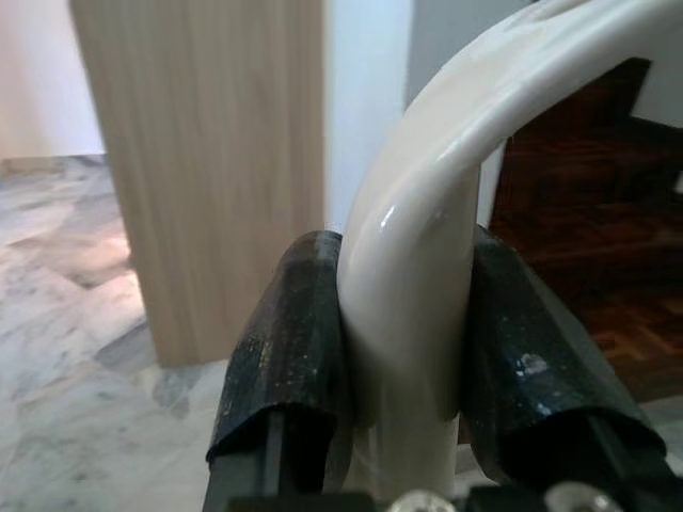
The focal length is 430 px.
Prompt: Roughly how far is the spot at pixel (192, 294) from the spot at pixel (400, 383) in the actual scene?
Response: about 102.8 cm

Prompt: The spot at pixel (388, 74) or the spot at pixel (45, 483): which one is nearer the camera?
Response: the spot at pixel (388, 74)

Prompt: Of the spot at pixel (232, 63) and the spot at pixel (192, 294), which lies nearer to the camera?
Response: the spot at pixel (232, 63)

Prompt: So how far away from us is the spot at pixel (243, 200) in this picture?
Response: about 93.3 cm

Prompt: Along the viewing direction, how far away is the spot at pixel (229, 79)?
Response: about 84.0 cm

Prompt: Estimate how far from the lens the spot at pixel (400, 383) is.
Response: about 6.4 cm

